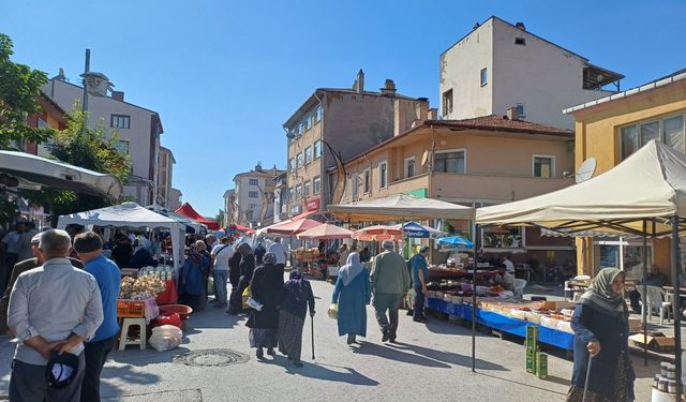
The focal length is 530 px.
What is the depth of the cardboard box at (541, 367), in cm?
719.9
